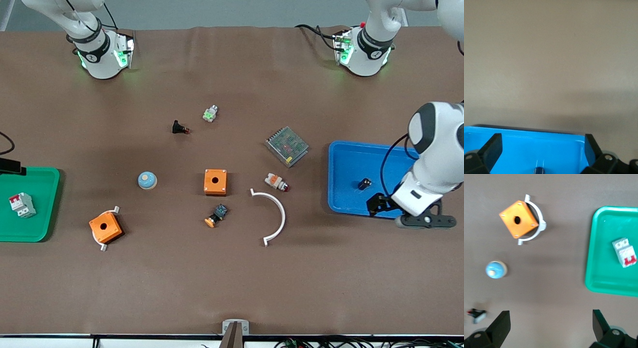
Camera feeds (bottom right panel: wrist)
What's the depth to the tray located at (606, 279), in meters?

0.453 meters

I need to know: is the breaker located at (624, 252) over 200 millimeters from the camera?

yep

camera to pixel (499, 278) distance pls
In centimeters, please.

49.5 centimeters

